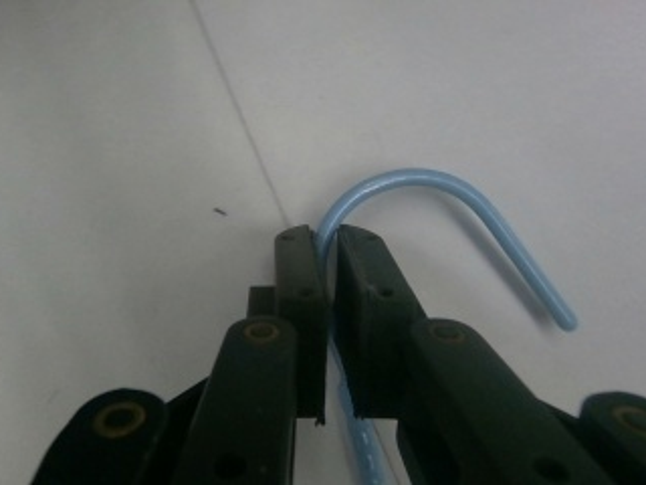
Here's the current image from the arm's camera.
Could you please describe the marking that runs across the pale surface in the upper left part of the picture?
A thin, dark straight line runs diagonally down the pale surface towards the gripper.
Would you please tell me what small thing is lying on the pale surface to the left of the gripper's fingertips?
A tiny dark speck is lying on the pale surface to the left of the fingertips.
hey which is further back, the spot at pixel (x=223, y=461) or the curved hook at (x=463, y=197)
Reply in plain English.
Measured from the camera, the farther of the spot at pixel (x=223, y=461) and the curved hook at (x=463, y=197) is the curved hook at (x=463, y=197).
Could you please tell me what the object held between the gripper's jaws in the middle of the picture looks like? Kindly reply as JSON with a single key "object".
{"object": "blue hook-shaped rod or wire"}
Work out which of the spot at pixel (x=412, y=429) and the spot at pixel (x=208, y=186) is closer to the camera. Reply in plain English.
Comparing the spot at pixel (x=412, y=429) with the spot at pixel (x=208, y=186), the nearer to the camera is the spot at pixel (x=412, y=429).
